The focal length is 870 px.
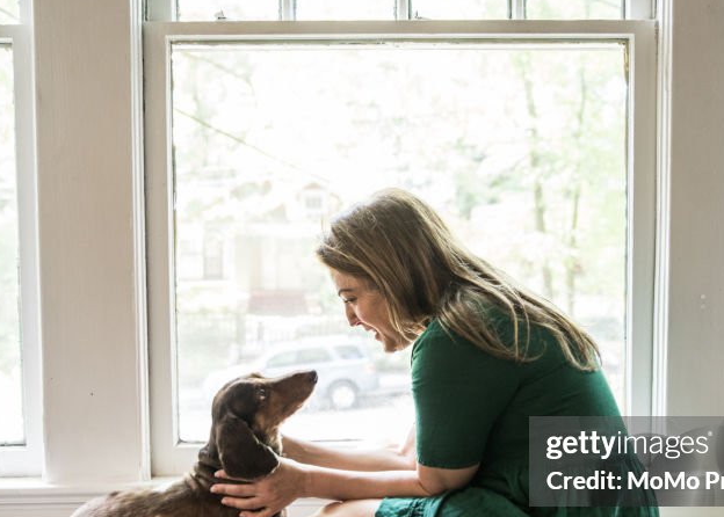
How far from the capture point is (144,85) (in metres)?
2.12

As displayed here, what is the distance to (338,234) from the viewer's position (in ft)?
5.64

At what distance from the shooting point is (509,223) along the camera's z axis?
6.98ft

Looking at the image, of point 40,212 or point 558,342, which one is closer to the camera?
point 558,342

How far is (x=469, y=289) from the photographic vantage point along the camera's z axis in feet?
5.39

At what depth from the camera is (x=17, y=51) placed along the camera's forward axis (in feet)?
6.96

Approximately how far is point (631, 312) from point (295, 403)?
0.86 meters

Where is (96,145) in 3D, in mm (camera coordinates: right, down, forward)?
(-598, -253, 2043)

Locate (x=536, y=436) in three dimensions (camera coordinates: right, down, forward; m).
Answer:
(0.32, 0.32, 1.56)

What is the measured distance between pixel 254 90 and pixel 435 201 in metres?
0.51

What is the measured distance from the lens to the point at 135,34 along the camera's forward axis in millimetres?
2087

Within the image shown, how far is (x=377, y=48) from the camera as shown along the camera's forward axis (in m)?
2.13

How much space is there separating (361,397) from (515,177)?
0.66 m

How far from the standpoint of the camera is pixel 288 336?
2166mm

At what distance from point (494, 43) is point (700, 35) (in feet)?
1.54

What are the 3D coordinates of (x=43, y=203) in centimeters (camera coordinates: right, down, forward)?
(-72, -12, 204)

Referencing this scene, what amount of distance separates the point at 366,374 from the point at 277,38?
832mm

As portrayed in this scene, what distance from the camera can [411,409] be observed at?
7.06 ft

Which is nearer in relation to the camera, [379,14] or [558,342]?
[558,342]

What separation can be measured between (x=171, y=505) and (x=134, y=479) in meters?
0.36
